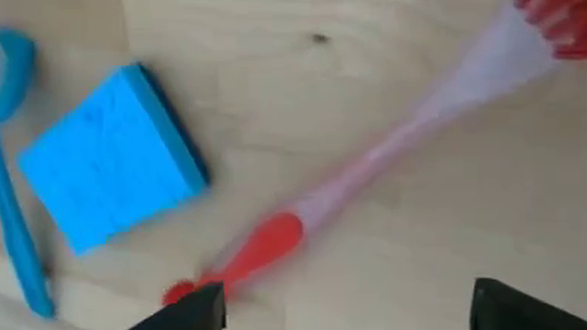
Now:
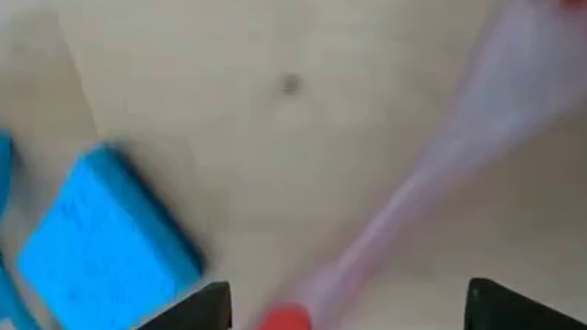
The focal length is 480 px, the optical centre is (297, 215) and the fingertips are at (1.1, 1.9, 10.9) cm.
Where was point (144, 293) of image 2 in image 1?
[151, 197]
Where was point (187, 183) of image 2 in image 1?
[207, 107]
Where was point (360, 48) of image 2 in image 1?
[382, 16]
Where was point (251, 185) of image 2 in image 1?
[268, 114]
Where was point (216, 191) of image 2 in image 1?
[233, 116]
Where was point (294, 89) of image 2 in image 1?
[320, 41]
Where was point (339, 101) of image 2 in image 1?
[355, 55]
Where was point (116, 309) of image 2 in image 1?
[118, 210]
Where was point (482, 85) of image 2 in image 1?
[470, 62]
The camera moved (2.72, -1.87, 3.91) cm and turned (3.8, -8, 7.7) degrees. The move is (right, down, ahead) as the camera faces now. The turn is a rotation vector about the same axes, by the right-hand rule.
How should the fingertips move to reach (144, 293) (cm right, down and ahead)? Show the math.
Match in image 1: (151, 197)
Lens distortion: small
Without the rotation = (151, 197) rotated by (-3.8, 8, -7.7) degrees = (222, 244)
Parallax in x = 222 − 144 = 78 px
Pixels from centre = 222 − 297 = -75 px
Depth = (focal length × move right − pixels from centre × move ahead) ÷ parallax = (480 × 2.72 − (-75) × 3.91) ÷ 78 = (1305.6 − (-293.25)) ÷ 78 = 1598.85 ÷ 78 = 20.5 cm
Right of the camera = (x − centre x) × depth ÷ focal length = (144 − 297) × 20.5 ÷ 480 = -6.5 cm
Down from the camera = (y − centre y) × depth ÷ focal length = (293 − 215) × 20.5 ÷ 480 = 3.3 cm
From the fingertips = (right, down, depth) − fingertips = (-6.5, 3.3, 20.5) − (1.1, 1.9, 10.9) = (-7.6, 1.4, 9.6) cm
If I closed now, would that point be between the fingertips? no
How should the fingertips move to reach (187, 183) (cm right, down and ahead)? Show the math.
Match in image 1: (207, 107)
Lens distortion: small
Without the rotation = (207, 107) rotated by (-3.8, 8, -7.7) degrees = (264, 150)
Parallax in x = 264 − 187 = 77 px
Pixels from centre = 264 − 297 = -33 px
Depth = (focal length × move right − pixels from centre × move ahead) ÷ parallax = (480 × 2.72 − (-33) × 3.91) ÷ 77 = (1305.6 − (-129.03)) ÷ 77 = 1434.63 ÷ 77 = 18.6 cm
Right of the camera = (x − centre x) × depth ÷ focal length = (187 − 297) × 18.6 ÷ 480 = -4.3 cm
Down from the camera = (y − centre y) × depth ÷ focal length = (183 − 215) × 18.6 ÷ 480 = -1.2 cm
From the fingertips = (right, down, depth) − fingertips = (-4.3, -1.2, 18.6) − (1.1, 1.9, 10.9) = (-5.4, -3.1, 7.7) cm
If I closed now, would that point be between the fingertips? no
